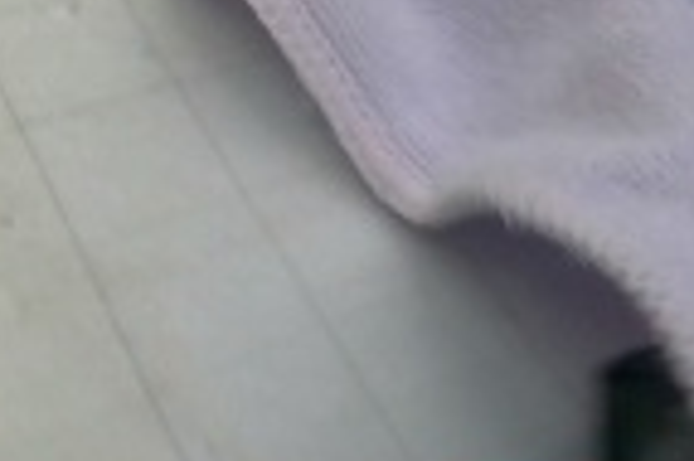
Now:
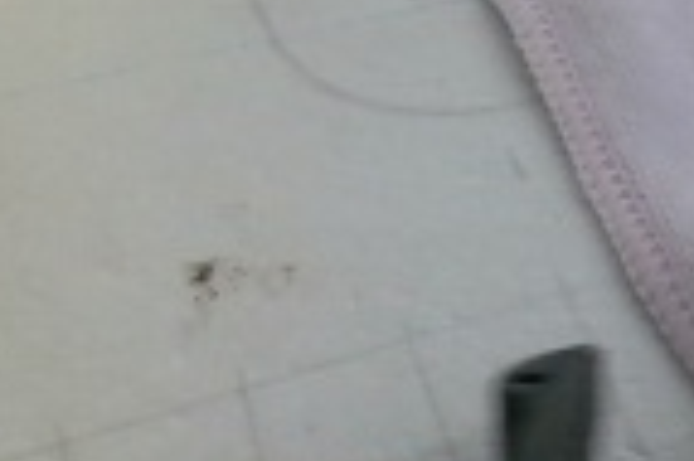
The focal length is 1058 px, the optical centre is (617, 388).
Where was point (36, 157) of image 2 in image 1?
out of view
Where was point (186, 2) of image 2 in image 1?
out of view
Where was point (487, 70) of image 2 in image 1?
out of view
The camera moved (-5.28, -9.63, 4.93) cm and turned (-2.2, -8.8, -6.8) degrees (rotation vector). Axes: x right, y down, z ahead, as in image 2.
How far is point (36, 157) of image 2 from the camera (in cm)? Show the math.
Match in image 1: out of view, so can't triangulate
Depth ≈ 13.6 cm
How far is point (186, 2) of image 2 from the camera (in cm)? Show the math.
Match in image 1: out of view, so can't triangulate
Depth ≈ 15.4 cm
